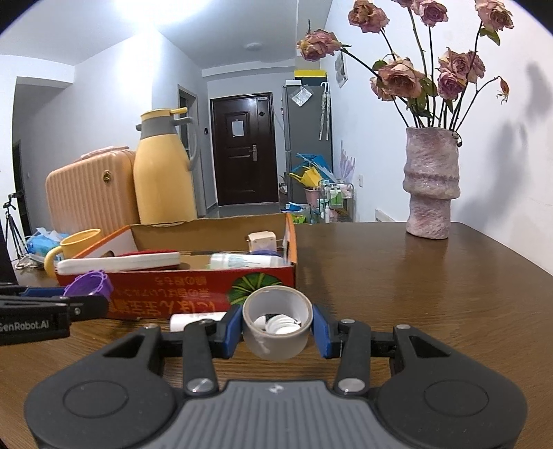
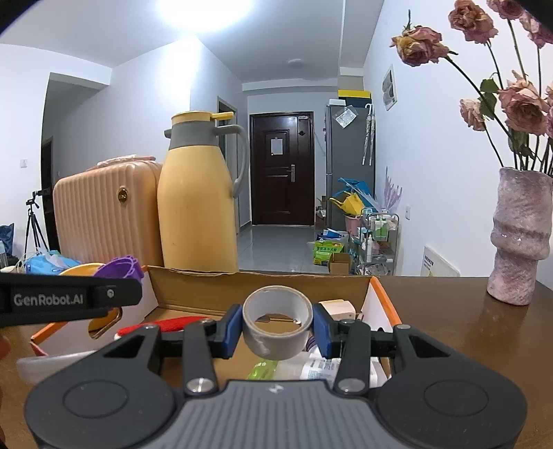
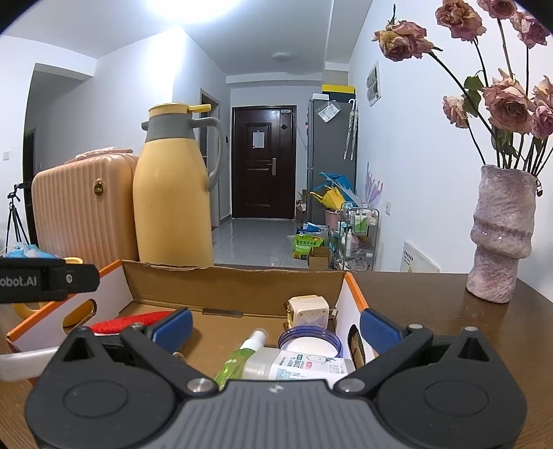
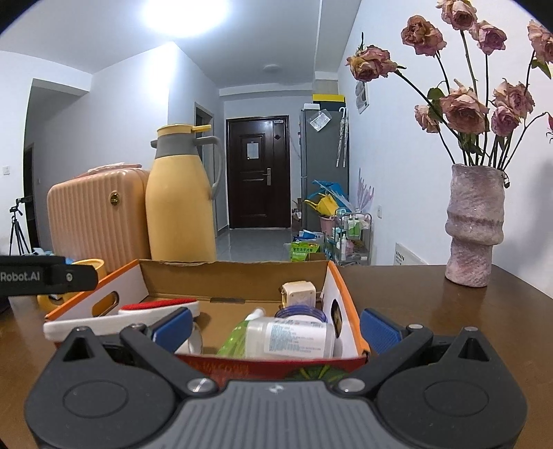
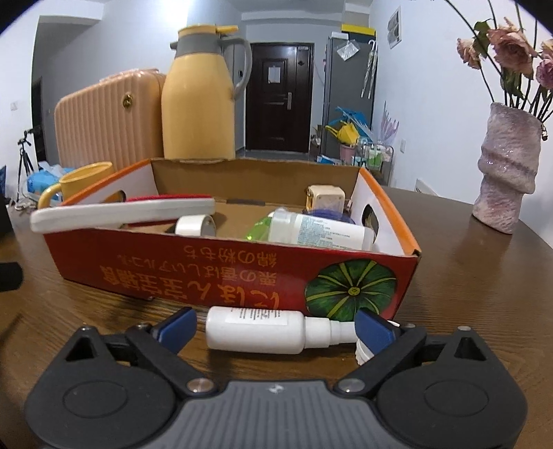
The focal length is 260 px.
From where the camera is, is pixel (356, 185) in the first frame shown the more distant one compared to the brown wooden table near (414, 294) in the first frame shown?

Yep.

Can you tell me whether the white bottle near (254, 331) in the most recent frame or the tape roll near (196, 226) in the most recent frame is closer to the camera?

white bottle

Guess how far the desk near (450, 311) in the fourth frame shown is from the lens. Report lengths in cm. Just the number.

33.5

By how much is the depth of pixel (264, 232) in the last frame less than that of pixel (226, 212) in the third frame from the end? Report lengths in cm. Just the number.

414.7

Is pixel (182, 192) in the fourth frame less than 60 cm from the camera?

Yep.

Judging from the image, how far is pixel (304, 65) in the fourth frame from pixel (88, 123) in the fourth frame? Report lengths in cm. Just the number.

314.6

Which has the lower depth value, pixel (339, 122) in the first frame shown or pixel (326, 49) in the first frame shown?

pixel (326, 49) in the first frame shown

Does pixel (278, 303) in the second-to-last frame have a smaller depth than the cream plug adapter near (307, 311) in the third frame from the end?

Nope.

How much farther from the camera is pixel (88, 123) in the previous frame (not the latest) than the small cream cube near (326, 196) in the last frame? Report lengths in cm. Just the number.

206.5

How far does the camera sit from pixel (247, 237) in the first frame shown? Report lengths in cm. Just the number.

46.4

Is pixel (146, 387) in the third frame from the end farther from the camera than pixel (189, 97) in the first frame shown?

Nope.

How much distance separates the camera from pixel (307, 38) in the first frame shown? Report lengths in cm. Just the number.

32.0

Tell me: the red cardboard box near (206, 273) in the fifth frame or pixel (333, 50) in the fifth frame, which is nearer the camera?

red cardboard box near (206, 273) in the fifth frame

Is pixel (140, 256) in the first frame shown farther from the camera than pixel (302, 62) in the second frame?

Nope.

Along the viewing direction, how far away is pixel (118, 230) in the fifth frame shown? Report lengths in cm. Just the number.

15.2

